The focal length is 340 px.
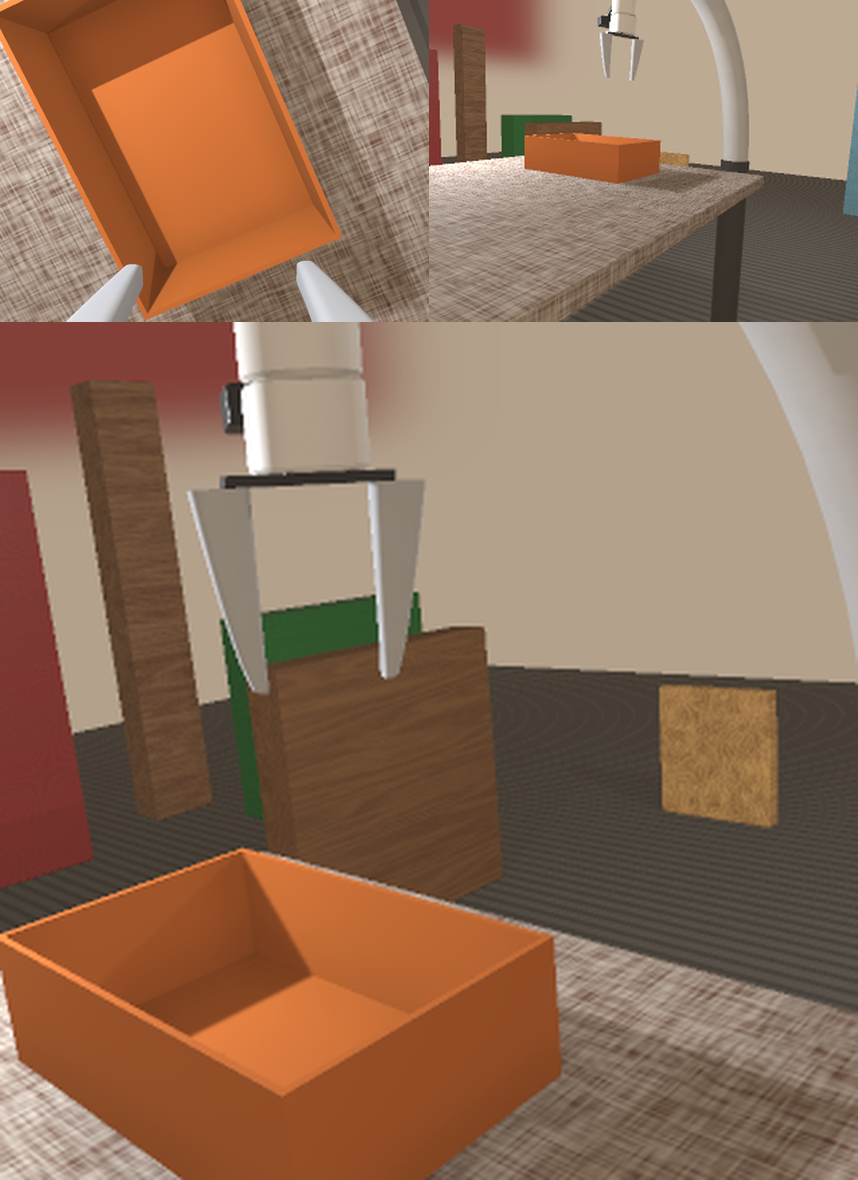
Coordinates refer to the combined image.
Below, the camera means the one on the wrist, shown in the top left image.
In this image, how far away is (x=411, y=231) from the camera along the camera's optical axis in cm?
39.4

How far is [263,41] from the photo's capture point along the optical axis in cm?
36.4

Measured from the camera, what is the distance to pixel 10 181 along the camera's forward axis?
1.338ft

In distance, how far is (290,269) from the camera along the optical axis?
41.0cm

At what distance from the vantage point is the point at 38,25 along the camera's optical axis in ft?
1.12

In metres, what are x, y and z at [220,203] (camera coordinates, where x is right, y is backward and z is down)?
(0.007, -0.396, 0.048)

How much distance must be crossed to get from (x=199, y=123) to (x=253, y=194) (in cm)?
10.1

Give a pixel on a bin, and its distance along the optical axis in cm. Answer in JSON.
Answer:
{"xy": [167, 115], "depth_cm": 38.1}

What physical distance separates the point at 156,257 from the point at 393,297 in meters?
0.28

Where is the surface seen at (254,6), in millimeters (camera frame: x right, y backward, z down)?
(43, -357, -165)

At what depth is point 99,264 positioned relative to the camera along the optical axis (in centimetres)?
42.1

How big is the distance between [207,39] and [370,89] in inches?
7.38

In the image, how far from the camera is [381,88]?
366 millimetres

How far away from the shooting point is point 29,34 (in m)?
0.33
